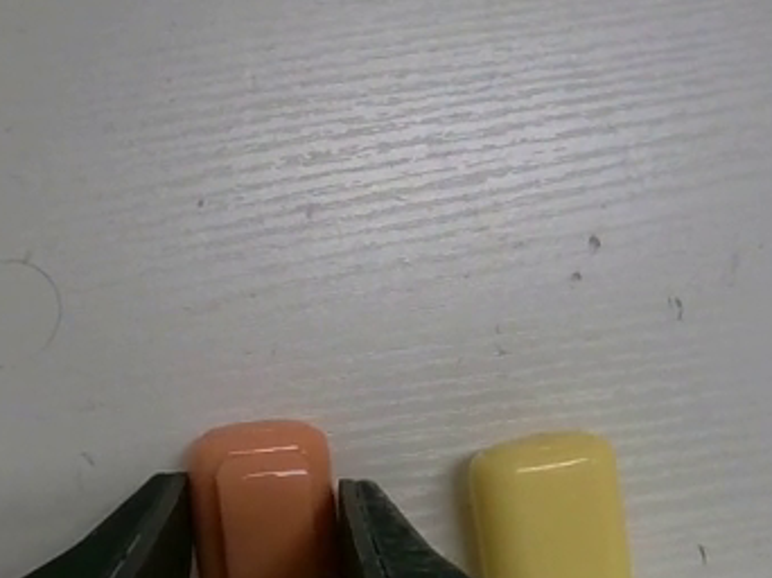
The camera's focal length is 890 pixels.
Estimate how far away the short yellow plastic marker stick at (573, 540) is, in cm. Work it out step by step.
Physical size ≈ 2.3 cm
Edge pixels: (480, 553), (625, 533)
Apparent size = √((625 - 480)² + (553 - 533)²) = 146 px
Distance = focal length × physical size / apparent size = 890 × 2.3 / 146 = 14.0 cm
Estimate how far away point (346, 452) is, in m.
0.153
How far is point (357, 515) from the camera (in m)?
0.122
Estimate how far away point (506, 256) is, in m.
0.154
